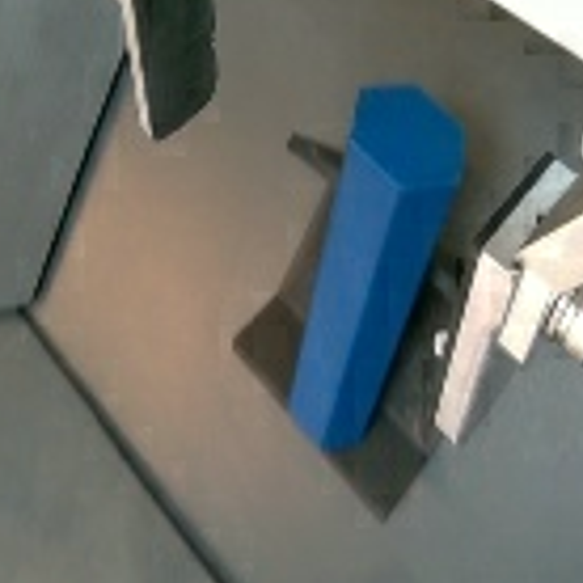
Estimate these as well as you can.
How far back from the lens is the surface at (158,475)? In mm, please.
470 mm
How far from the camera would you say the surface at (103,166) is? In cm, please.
48.3 cm
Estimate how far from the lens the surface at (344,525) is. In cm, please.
40.7 cm
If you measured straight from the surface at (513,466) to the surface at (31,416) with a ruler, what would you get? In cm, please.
34.0 cm
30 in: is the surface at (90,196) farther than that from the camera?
no
